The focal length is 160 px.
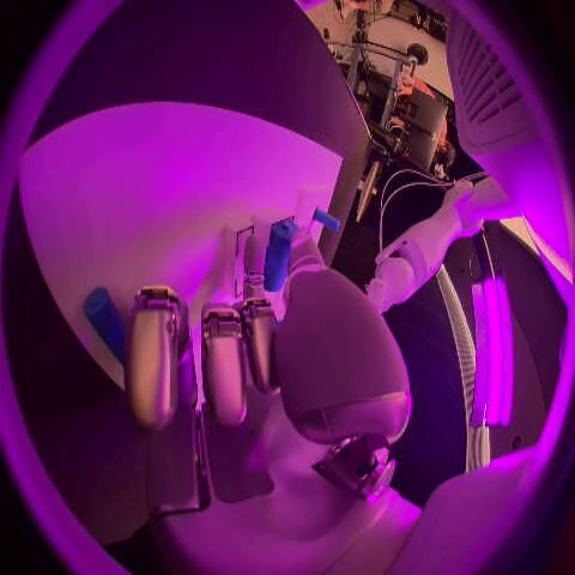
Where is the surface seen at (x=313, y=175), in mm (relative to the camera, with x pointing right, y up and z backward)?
(41, 123, -202)

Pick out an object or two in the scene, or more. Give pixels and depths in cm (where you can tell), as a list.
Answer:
- blue peg [278, 252]: 14.8 cm
- blue cylinder [106, 320]

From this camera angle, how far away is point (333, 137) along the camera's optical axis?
0.208m

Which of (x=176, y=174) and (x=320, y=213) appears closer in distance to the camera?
(x=176, y=174)

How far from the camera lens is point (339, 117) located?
0.198m

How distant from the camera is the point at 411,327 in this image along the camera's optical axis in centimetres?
128.9

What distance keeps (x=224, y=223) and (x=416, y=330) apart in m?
1.835

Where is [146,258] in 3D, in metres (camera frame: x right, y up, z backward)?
(-0.078, 0.013, -0.072)

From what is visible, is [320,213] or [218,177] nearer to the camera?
[218,177]

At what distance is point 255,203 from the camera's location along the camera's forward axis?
135mm

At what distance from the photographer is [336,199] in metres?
0.356

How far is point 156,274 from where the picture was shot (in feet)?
0.268

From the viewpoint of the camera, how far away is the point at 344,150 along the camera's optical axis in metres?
0.273

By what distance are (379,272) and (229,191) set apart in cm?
34.9

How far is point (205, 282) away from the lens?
0.403 feet

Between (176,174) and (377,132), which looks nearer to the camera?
(176,174)

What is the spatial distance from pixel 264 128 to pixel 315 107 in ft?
0.302
